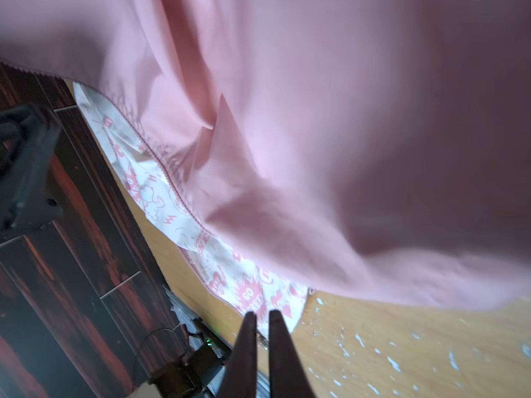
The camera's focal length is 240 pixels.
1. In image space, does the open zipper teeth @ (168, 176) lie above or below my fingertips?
above
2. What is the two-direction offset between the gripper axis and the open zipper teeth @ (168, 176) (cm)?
7.3 to the left, 0.7 up
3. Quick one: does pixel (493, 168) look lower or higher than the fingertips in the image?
higher
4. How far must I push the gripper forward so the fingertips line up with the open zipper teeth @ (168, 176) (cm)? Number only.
11.9
